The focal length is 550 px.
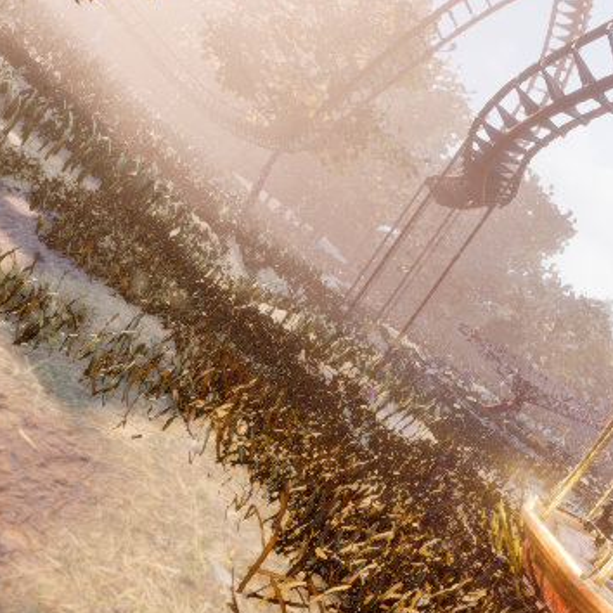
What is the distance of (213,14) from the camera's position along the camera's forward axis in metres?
63.4

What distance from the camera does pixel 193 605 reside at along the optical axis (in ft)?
9.92

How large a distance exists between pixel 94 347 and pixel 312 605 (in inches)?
109

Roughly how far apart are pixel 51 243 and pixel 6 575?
227 inches

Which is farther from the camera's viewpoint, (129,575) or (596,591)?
(596,591)

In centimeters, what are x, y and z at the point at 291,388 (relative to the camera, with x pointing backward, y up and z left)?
(-1073, -161, 31)

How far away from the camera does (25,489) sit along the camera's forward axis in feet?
9.90

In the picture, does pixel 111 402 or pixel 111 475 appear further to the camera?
pixel 111 402

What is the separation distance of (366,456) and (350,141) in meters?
31.6

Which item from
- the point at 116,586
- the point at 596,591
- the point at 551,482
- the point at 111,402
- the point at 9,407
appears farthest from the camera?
the point at 551,482

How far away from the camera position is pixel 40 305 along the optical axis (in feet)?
17.3

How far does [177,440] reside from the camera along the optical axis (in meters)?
4.64

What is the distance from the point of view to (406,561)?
551 centimetres

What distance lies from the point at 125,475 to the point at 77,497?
1.70 feet

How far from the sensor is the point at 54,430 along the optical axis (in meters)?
3.68

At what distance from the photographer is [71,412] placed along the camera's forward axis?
4.00 metres

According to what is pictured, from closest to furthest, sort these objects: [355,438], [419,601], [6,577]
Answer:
[6,577], [419,601], [355,438]

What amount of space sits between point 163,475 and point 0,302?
2.31 m

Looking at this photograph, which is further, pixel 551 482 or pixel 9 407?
pixel 551 482

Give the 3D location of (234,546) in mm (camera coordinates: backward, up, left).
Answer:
(-3780, -1660, 505)

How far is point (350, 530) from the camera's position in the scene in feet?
17.1

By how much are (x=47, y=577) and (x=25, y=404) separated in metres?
1.48

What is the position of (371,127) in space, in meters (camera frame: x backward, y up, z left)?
(-35.59, 11.34, -4.03)
